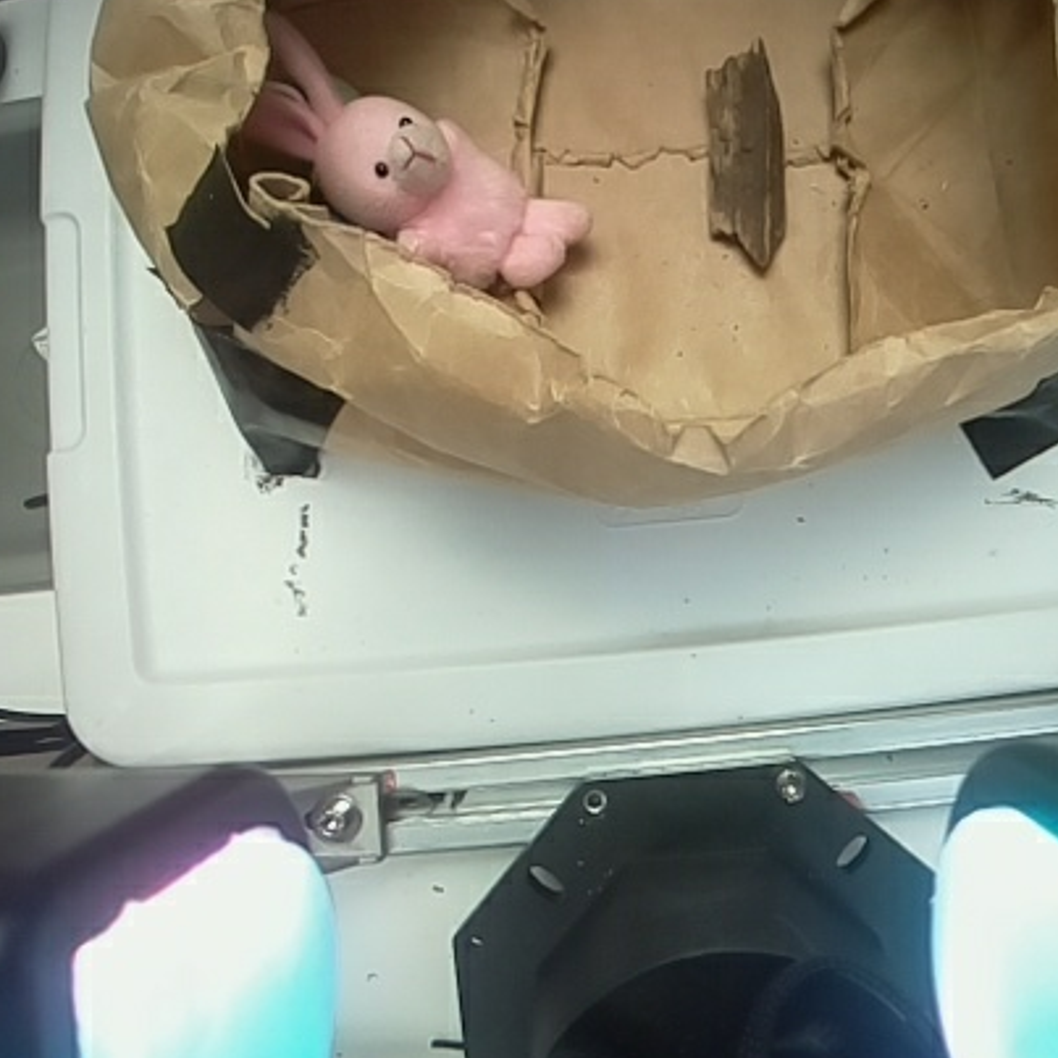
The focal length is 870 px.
- Please, the length of the wood chip?
Options: 4 cm | 2 cm | 1 cm | 7 cm
- 7 cm
- More than 1 cm wide: is that true of the wood chip?
Options: No | Yes
- Yes
- Straight-line distance, the wood chip at (746, 150) to the metal rail at (899, 746)?
Options: 20 cm | 32 cm
- 20 cm
